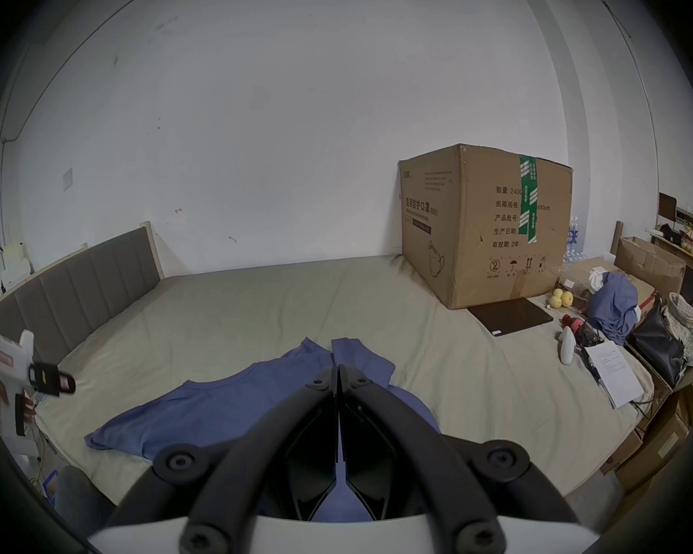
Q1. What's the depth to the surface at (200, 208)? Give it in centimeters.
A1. 106.4 centimeters

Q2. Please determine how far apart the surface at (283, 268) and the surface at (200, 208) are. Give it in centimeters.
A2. 59.9 centimeters

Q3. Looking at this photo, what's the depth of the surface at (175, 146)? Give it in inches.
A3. 35.5 inches

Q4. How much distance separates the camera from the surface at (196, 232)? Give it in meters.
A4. 1.111 meters

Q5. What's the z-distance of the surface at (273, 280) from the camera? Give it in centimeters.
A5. 99.4 centimeters

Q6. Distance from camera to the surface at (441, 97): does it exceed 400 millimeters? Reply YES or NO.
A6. YES

